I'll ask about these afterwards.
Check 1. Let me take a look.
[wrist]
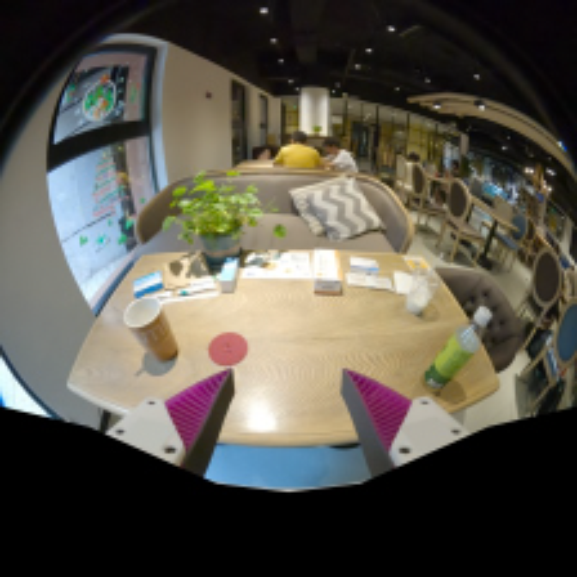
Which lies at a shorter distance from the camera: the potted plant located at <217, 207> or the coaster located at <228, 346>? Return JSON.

{"answer": "coaster"}

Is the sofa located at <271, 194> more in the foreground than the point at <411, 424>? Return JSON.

{"answer": false}

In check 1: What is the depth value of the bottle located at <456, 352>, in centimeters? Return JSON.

{"answer_cm": 32.1}

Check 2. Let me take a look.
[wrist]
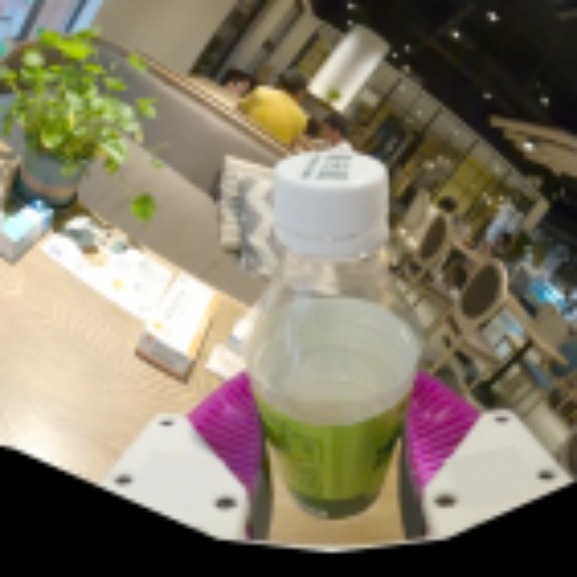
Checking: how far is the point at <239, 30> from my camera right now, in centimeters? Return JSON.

{"answer_cm": 345.3}

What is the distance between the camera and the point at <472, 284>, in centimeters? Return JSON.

{"answer_cm": 238.2}

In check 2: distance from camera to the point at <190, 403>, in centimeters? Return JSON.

{"answer_cm": 45.1}

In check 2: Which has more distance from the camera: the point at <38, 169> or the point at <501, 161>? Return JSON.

{"answer": "point at <501, 161>"}

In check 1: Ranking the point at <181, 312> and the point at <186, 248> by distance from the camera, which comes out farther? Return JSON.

{"answer": "point at <186, 248>"}

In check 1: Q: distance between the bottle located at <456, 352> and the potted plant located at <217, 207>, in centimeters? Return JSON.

{"answer_cm": 69.6}

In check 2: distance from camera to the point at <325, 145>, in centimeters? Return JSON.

{"answer_cm": 268.4}

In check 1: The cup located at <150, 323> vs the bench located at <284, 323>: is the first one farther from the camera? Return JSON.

{"answer": false}

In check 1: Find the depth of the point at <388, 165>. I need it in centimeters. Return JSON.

{"answer_cm": 495.0}

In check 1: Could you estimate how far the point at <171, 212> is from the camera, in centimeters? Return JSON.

{"answer_cm": 149.2}

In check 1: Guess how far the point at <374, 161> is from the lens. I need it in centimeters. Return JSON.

{"answer_cm": 494.2}

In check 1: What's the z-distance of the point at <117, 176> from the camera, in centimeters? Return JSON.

{"answer_cm": 103.4}

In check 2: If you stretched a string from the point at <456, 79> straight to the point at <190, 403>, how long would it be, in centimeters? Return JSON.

{"answer_cm": 593.2}

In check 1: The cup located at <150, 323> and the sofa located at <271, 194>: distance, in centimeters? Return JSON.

{"answer_cm": 143.4}

